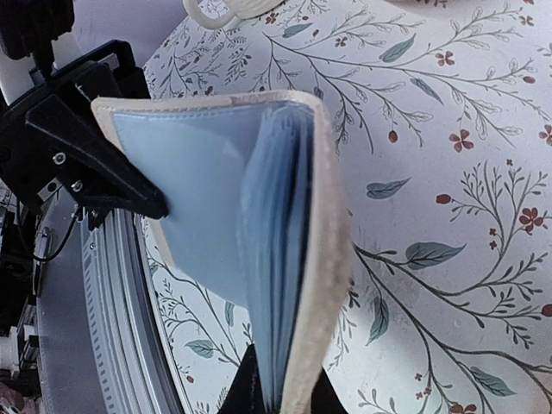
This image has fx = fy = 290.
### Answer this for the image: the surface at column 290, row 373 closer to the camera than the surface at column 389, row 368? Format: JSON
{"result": true}

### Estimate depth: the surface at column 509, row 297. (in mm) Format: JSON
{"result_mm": 106}

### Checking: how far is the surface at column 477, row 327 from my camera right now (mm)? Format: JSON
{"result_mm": 112}

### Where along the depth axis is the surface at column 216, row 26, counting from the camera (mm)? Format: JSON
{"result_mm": 295}

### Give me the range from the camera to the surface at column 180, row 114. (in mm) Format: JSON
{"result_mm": 81}

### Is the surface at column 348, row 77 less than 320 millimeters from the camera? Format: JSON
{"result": true}

